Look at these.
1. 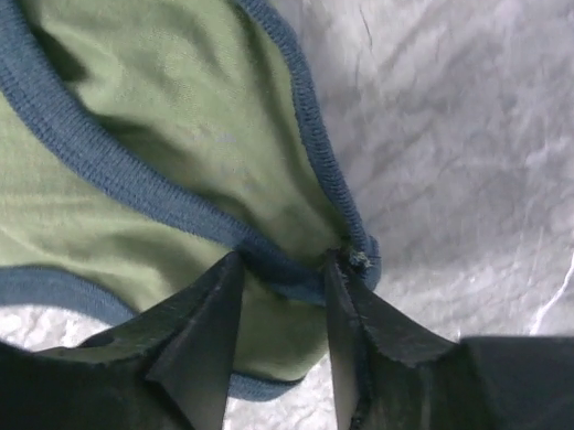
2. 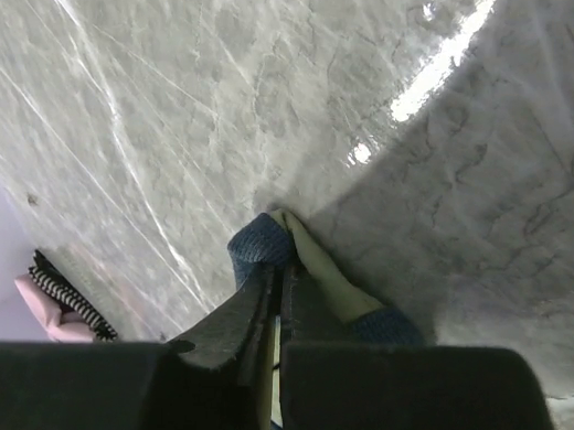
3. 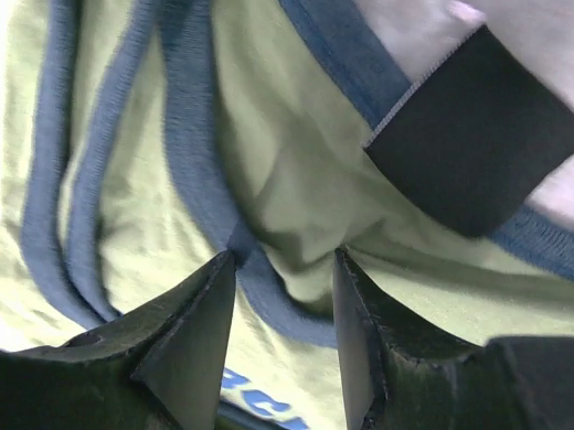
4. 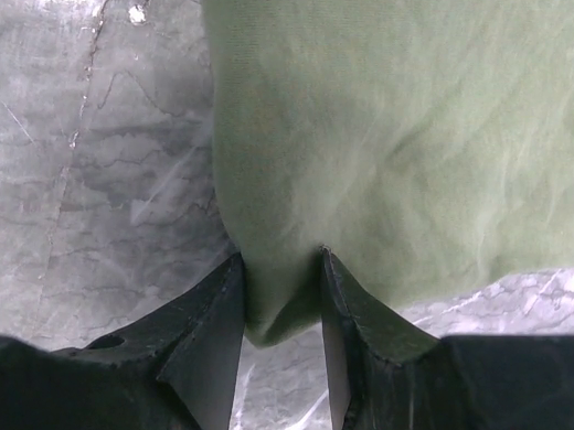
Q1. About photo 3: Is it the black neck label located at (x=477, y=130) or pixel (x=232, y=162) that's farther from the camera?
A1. Pixel (x=232, y=162).

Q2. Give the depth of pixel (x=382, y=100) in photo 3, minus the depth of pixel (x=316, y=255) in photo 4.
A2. -4.3 centimeters.

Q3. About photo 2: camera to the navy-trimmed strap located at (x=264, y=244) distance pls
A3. ~13.4 centimeters.

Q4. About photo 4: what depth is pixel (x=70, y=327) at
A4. ~14.0 centimeters.

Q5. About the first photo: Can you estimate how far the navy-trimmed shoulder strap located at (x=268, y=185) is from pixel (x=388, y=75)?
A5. ~4.8 centimeters.

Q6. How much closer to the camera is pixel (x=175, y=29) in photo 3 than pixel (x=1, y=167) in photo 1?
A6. 2.6 centimeters.

